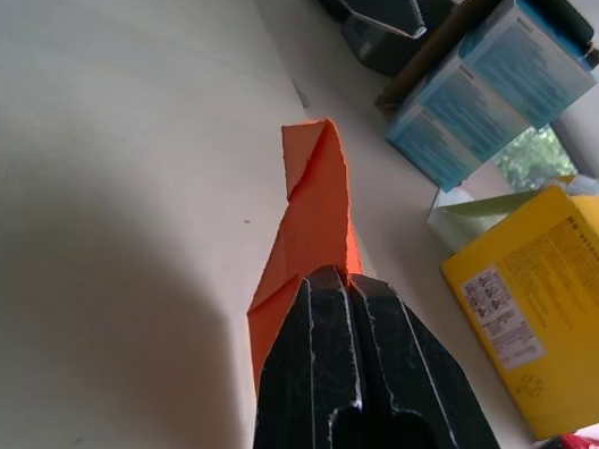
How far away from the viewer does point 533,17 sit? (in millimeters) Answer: 342 mm
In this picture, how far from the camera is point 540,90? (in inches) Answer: 14.0 in
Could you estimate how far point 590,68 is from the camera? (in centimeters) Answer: 34.2 cm
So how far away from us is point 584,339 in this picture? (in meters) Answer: 0.260 m
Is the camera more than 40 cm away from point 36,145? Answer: no
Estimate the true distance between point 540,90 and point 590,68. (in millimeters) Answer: 38 mm
